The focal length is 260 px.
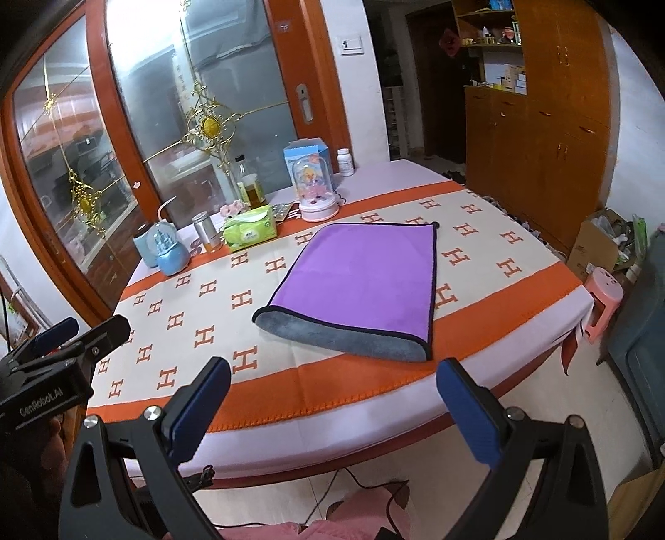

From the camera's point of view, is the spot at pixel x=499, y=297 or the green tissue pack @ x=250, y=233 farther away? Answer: I'd go with the green tissue pack @ x=250, y=233.
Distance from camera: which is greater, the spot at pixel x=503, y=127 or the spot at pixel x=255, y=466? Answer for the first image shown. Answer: The spot at pixel x=503, y=127 is further away.
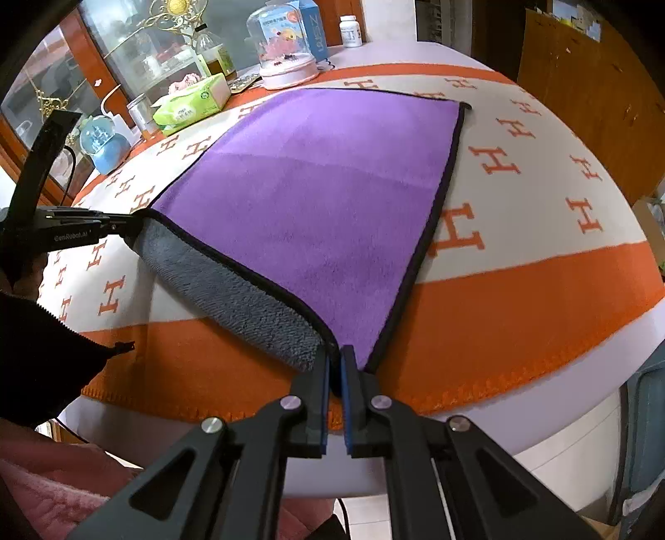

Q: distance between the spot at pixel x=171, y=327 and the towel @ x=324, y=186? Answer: I'd say 0.176 m.
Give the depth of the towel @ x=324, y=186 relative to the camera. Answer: About 0.205 m from the camera.
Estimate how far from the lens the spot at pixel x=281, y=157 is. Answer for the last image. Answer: That's 0.234 m.
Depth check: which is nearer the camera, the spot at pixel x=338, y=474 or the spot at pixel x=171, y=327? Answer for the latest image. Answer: The spot at pixel x=338, y=474 is in front.
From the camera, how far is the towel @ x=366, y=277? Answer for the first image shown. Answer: About 0.475 m from the camera.
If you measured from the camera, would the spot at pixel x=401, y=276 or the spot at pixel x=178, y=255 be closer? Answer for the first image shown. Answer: The spot at pixel x=401, y=276 is closest.
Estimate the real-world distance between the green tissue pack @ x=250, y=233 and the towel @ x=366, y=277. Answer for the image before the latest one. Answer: Roughly 0.332 m in a straight line.
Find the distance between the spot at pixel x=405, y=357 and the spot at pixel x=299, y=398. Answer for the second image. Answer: They're about 0.086 m apart.
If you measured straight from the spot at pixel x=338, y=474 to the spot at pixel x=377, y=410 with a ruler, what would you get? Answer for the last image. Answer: 0.089 m or so.
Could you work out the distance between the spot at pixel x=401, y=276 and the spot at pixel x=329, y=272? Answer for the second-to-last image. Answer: approx 0.143 m
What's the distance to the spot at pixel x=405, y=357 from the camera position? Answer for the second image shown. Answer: 0.143 m, roughly.
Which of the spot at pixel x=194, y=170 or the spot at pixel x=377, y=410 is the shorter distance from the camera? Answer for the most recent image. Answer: The spot at pixel x=377, y=410 sits closer.
